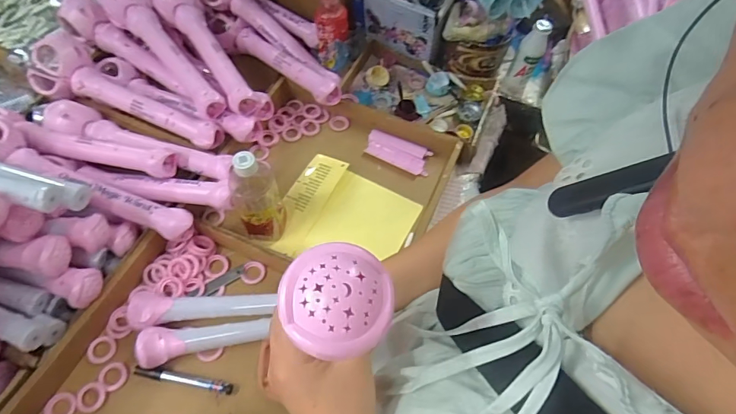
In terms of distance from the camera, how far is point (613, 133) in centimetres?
25.9

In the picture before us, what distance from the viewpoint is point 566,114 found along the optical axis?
0.29m

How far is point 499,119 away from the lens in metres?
0.85

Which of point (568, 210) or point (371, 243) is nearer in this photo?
point (568, 210)

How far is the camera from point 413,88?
931 mm

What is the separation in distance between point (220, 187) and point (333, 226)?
0.652 feet

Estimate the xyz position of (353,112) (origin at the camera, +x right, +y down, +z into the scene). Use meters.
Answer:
(-0.027, -0.183, 0.840)

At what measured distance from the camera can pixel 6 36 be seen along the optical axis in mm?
839

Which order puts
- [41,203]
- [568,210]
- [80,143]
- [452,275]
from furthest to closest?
[80,143] → [41,203] → [452,275] → [568,210]

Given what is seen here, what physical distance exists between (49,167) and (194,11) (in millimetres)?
374

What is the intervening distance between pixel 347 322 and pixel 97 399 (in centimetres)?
56.1

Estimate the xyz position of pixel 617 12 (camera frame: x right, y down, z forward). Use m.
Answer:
(0.515, -0.402, 0.897)

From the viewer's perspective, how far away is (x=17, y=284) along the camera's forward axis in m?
0.56

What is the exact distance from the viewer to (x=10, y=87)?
82.2 cm

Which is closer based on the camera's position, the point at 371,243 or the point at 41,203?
the point at 41,203

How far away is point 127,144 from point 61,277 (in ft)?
0.77

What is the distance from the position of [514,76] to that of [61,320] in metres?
0.91

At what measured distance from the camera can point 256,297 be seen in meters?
0.61

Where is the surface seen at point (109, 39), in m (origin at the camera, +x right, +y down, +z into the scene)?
(-0.477, -0.309, 0.798)

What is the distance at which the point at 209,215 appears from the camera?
2.405ft

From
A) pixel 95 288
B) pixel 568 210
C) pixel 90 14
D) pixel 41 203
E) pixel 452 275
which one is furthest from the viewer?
pixel 90 14

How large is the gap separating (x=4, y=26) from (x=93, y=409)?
2.571 ft

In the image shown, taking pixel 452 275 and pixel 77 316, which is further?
pixel 77 316
